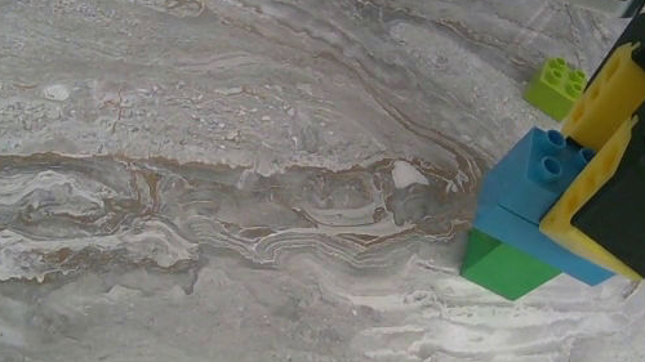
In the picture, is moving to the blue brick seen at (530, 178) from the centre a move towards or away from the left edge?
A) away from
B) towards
A)
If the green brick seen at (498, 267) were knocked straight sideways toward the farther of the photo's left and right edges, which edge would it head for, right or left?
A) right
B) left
B)
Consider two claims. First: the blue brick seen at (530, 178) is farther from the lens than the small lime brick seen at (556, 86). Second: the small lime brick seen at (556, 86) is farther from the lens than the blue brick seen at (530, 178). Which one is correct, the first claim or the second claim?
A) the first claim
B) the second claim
B)
